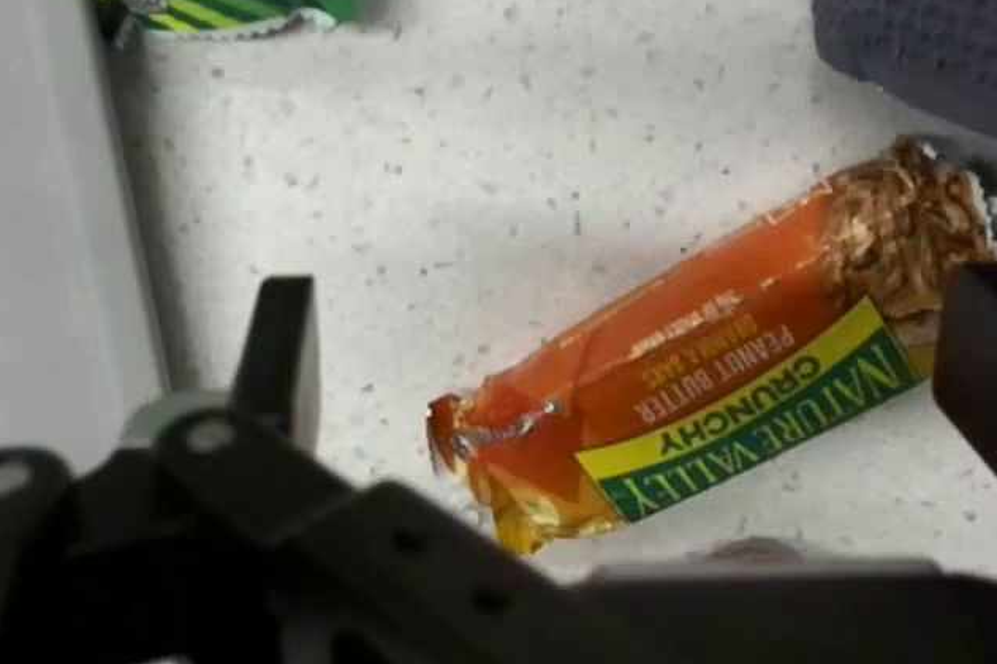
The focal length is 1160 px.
Input: To protect a centred gripper from the orange granola bar, on which side should a bumper pad go, left or right?
Output: right
Input: Would the right arm have the shorter reach to the orange granola bar, if arms stood at the photo's left and right edges?
Output: yes
